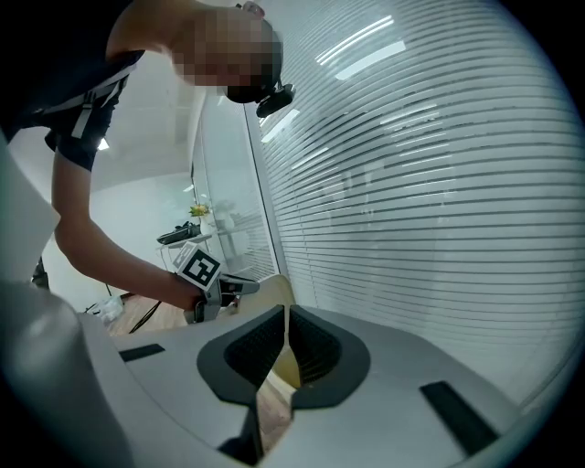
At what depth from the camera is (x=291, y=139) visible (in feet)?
1.249

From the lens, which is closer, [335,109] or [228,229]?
[335,109]

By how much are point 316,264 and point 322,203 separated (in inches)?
8.01

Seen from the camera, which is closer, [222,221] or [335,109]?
[335,109]

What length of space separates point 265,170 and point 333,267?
43.1 centimetres

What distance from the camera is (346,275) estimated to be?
376 millimetres

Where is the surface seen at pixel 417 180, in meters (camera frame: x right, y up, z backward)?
(0.232, 0.099, -0.198)

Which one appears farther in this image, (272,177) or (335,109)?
(272,177)

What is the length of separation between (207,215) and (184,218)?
1.429 metres

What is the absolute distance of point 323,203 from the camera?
1.223 ft

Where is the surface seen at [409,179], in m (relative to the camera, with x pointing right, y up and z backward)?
(0.223, 0.102, -0.208)

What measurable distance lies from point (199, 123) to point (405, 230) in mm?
1915

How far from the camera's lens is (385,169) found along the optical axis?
23.6 centimetres

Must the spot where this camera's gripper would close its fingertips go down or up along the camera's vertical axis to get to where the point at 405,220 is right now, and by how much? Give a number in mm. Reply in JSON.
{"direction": "up", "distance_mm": 78}

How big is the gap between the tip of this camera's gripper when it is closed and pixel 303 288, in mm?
468

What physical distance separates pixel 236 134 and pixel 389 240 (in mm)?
797

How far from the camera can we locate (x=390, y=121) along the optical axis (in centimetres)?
19.2

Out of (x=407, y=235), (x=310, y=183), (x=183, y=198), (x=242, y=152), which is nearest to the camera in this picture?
(x=407, y=235)

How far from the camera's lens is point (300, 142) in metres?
0.362

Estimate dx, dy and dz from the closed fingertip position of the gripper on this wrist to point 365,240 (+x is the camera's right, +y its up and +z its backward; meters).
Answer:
(0.182, 0.034, -0.207)

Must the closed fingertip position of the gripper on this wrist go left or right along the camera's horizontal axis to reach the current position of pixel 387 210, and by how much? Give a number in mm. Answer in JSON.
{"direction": "right", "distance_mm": 206}

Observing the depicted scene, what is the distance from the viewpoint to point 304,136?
0.345 meters

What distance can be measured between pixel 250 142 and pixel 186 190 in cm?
226.0

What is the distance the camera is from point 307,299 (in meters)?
0.540

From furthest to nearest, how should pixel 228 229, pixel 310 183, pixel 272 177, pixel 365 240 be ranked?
pixel 228 229 > pixel 272 177 > pixel 310 183 > pixel 365 240

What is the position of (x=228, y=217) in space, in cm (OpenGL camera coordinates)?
(-46.3, 11.4, -93.0)

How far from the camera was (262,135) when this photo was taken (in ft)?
1.522
